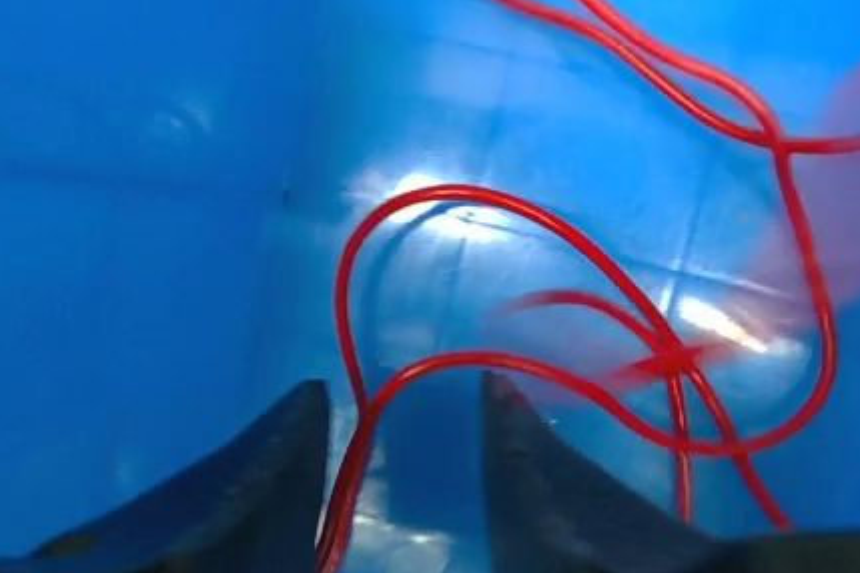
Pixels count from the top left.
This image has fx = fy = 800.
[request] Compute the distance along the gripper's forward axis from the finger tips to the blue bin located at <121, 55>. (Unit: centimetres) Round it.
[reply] The blue bin located at <121, 55>: 1 centimetre.
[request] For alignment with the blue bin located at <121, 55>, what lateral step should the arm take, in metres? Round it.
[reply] My estimate is 0.04 metres left.
